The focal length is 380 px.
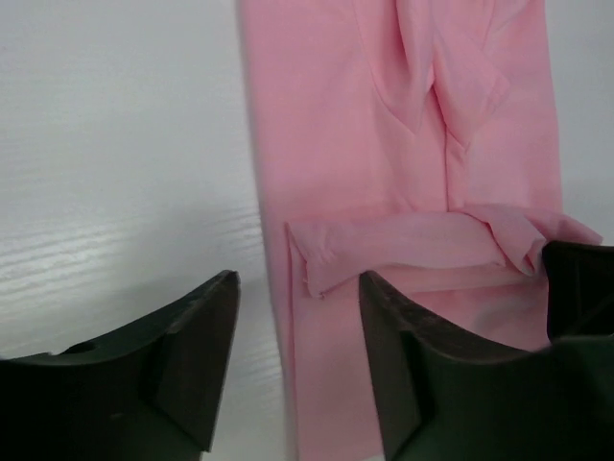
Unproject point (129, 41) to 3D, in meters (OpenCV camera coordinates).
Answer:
(-0.091, -0.098, 0.187)

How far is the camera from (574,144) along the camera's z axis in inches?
12.02

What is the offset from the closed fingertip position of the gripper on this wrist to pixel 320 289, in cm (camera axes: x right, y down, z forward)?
(1.2, 1.4, 6.0)

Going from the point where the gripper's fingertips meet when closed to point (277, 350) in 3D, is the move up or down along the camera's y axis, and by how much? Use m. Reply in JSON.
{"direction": "down", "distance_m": 0.048}

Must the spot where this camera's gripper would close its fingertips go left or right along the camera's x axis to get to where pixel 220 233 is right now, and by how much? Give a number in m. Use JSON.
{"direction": "left", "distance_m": 0.042}

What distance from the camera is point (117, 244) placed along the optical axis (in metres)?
0.183

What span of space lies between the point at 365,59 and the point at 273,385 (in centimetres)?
20.4

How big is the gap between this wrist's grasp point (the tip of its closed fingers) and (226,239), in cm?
6.7

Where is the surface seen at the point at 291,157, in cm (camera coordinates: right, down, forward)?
(-1.1, -4.5, 21.5)

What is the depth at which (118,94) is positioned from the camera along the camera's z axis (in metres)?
0.185

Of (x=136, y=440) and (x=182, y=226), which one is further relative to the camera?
(x=182, y=226)

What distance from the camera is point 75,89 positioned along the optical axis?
7.02 inches

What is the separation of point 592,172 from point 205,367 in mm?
348

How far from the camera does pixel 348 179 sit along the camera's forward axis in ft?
0.746

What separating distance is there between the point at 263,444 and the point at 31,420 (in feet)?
0.601

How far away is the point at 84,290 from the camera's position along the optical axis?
6.98 inches

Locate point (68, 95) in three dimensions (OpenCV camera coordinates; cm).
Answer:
(-11.5, -6.7, 17.7)

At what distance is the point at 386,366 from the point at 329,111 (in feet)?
0.557

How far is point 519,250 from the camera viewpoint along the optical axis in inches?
9.56

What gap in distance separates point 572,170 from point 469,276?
5.95 inches

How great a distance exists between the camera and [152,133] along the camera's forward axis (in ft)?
0.623

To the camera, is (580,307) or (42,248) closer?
(42,248)

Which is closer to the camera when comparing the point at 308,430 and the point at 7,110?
the point at 7,110

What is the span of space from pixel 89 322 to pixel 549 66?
365 mm

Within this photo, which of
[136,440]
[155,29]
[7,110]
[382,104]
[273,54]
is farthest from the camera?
[382,104]

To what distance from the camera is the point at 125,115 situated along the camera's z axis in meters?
0.186

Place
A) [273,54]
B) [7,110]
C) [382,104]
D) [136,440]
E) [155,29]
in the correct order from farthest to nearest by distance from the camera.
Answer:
[382,104] > [273,54] > [155,29] > [7,110] > [136,440]
